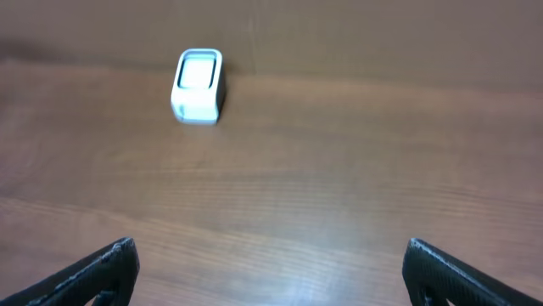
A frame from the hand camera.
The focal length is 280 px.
### What's the depth of the spot at pixel (429, 274) in this frame? Give it in meters.
0.080

### I need the actual distance from the spot at pixel (521, 78) to the spot at pixel (429, 274), not the on-screen one. Give it in meters.
0.666

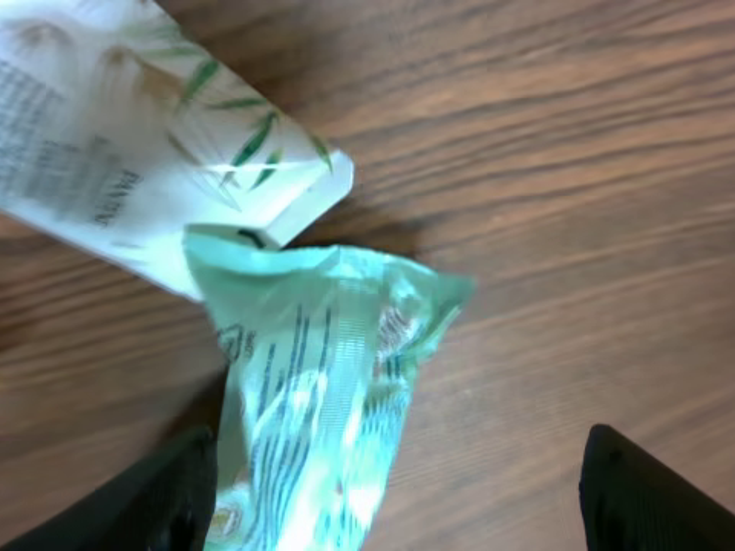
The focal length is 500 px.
### What's the depth of the spot at pixel (280, 377) in this frame? Give it in meters.
0.133

### I need the actual distance from the spot at pixel (302, 449) to the spot at pixel (280, 377), not the on-screen one. Give it in meters.
0.023

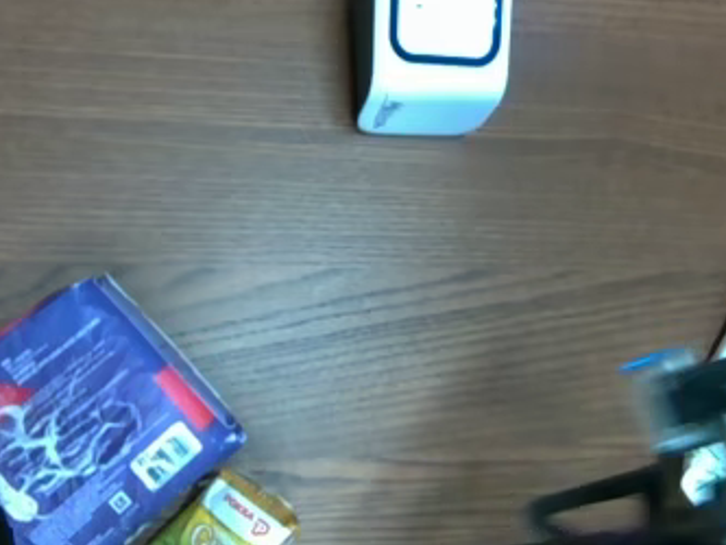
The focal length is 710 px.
### What's the depth of the spot at pixel (386, 64) in this frame? Give it in meters.
0.423

### I need the actual distance from the spot at pixel (1, 312) to the spot at pixel (386, 64), not the on-screen one. Give it in meters.
0.264

